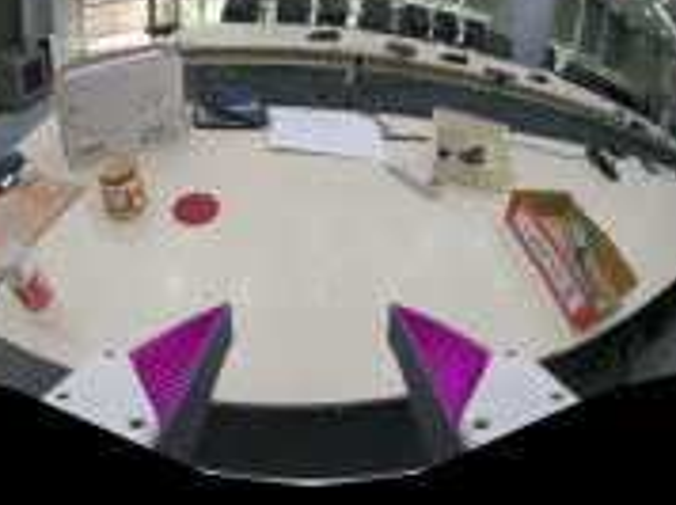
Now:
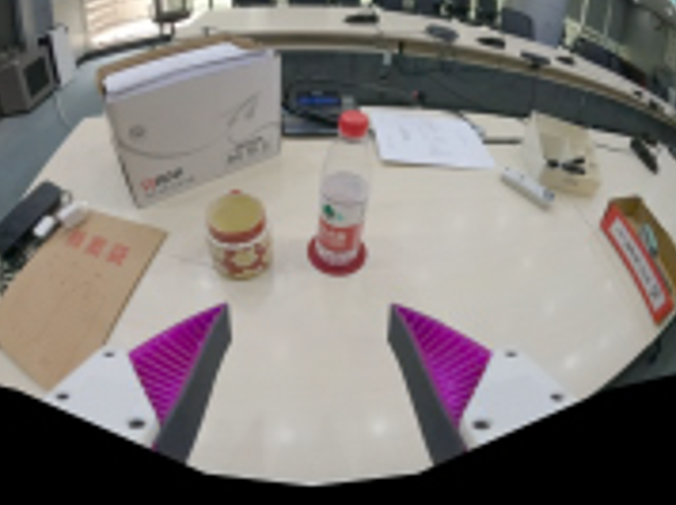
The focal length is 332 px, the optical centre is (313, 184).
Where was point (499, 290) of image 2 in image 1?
[336, 256]
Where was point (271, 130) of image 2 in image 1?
[176, 118]
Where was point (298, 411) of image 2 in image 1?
[120, 313]
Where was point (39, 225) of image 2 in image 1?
[4, 180]
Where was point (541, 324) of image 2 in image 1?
[377, 296]
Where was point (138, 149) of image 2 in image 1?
[73, 125]
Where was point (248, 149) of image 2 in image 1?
[157, 133]
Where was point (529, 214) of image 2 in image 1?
[413, 201]
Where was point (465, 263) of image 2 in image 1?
[308, 230]
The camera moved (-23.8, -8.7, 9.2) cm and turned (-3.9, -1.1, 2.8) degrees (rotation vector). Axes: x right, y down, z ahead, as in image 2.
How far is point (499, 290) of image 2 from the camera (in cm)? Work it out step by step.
In image 1: (336, 256)
Lens distortion: too large to triangulate
Estimated depth ≈ 44.0 cm
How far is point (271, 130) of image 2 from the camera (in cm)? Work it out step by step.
In image 1: (176, 118)
Lens distortion: too large to triangulate
Estimated depth ≈ 63.5 cm
